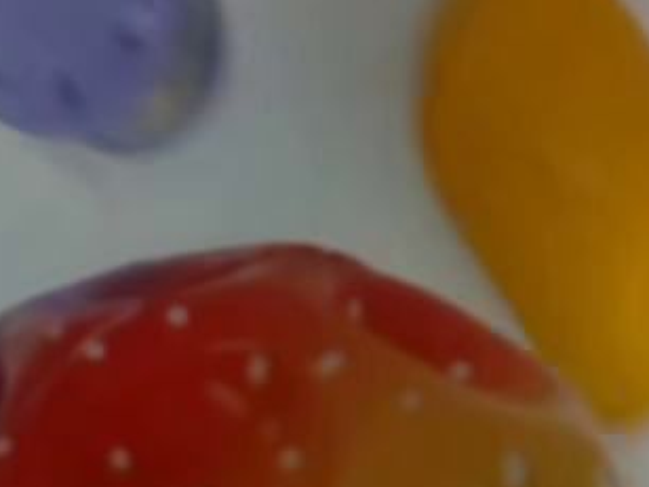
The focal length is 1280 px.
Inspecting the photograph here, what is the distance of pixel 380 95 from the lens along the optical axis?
1.263 ft

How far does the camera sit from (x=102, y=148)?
40.0cm

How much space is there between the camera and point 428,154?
34.5 centimetres

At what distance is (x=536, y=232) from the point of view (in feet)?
1.056

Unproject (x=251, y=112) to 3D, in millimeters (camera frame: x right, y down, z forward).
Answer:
(-22, -40, 395)

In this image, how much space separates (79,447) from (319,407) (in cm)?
1.4

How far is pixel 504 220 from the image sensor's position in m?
0.327

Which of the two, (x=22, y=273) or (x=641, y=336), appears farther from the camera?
(x=22, y=273)

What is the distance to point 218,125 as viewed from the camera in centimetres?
39.7

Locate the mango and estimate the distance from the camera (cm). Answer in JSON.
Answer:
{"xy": [580, 176], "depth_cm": 31.7}

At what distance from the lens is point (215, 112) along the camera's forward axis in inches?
15.65

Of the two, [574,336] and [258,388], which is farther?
[574,336]

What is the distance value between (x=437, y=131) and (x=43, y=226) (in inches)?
5.50

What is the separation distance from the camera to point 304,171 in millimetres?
388

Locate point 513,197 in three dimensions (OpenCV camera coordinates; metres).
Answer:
(0.046, -0.011, 0.324)

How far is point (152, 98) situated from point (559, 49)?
0.100 metres

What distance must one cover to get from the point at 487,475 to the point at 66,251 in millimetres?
342

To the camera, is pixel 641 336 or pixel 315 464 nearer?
pixel 315 464
